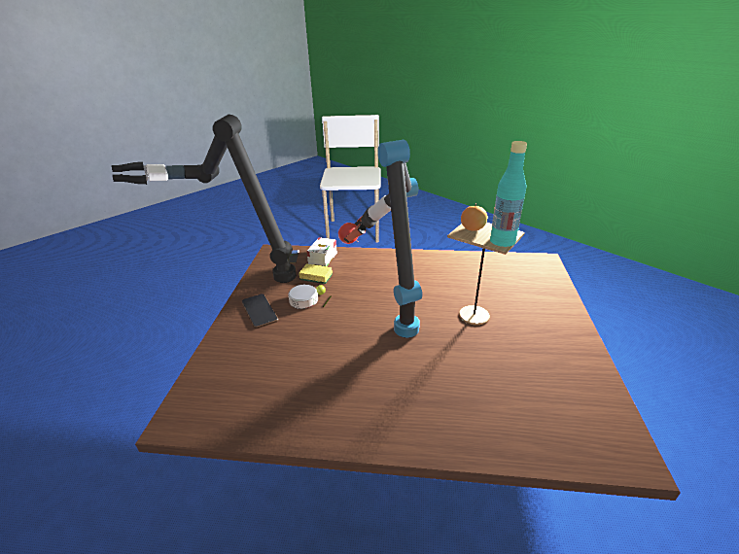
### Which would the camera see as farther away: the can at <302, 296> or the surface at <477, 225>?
The can at <302, 296>.

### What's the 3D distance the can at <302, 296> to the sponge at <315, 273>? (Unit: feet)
About 0.5 ft.

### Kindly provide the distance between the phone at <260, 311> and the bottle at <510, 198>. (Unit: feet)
About 2.4 ft.

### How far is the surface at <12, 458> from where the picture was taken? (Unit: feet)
About 5.8 ft.

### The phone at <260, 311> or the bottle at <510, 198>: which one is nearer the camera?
The bottle.

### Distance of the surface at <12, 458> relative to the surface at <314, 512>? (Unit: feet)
About 4.4 ft.

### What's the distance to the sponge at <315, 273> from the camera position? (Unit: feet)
About 4.4 ft.

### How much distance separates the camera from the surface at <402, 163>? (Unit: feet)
About 3.2 ft.

